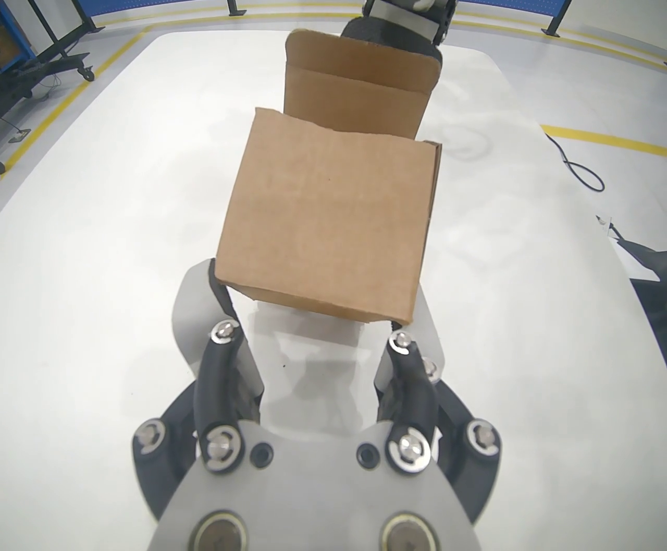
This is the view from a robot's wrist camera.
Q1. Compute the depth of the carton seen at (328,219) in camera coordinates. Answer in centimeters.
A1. 9.7 centimeters.

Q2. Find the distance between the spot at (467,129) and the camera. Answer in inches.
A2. 11.3 inches.

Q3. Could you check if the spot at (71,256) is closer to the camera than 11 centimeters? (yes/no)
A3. No.

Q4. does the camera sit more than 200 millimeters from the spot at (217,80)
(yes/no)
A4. Yes.

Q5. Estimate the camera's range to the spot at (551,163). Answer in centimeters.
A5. 26.5 centimeters.

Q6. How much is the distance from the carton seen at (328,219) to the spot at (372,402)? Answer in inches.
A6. 4.5 inches.

